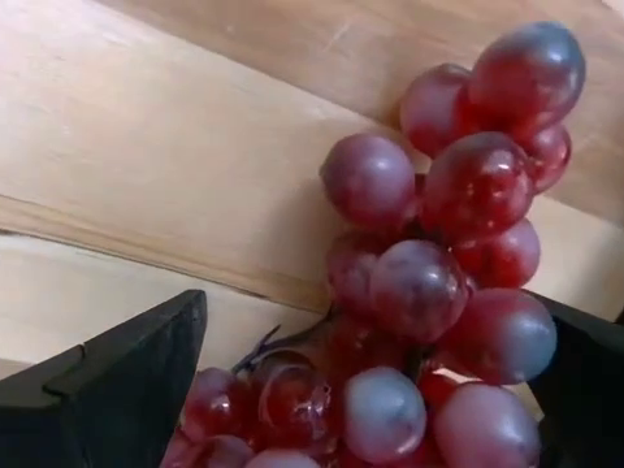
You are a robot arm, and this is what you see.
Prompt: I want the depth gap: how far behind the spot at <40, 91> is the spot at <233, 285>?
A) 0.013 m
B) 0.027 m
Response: B

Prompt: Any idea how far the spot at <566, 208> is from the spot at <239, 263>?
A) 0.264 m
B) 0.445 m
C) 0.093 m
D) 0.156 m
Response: C

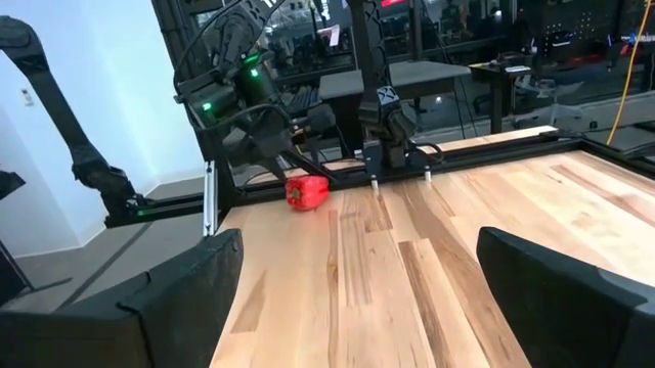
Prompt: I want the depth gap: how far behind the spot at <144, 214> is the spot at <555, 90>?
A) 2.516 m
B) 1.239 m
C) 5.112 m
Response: A

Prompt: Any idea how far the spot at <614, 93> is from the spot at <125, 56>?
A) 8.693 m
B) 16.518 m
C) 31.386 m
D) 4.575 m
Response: D

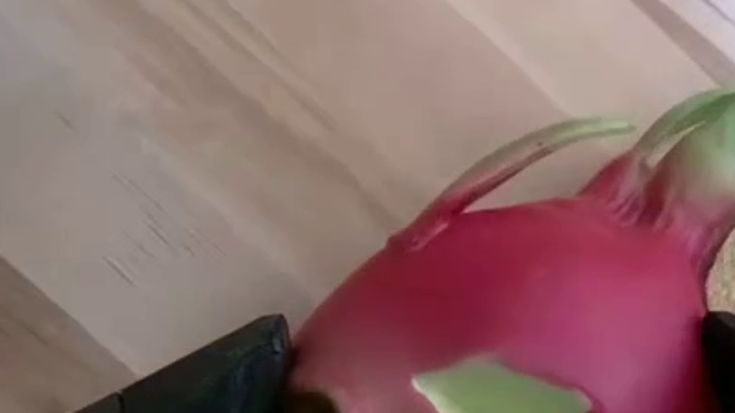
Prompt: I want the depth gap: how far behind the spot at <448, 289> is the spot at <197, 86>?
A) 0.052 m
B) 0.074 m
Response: A

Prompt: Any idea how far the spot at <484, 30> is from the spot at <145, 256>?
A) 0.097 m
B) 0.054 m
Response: A

